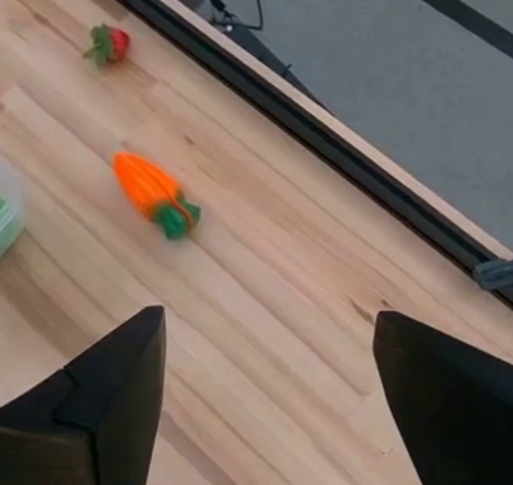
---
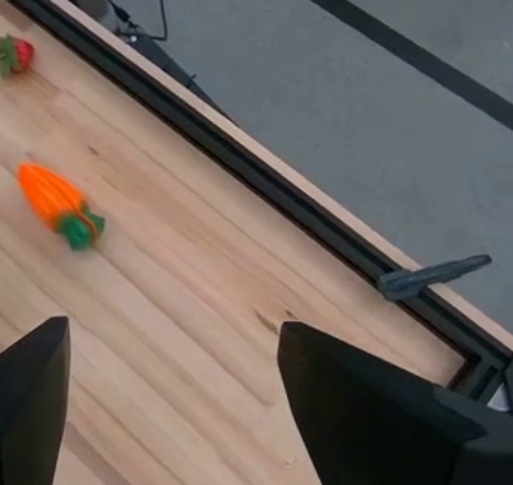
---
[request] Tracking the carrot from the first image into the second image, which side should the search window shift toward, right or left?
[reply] left
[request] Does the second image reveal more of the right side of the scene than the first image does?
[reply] yes
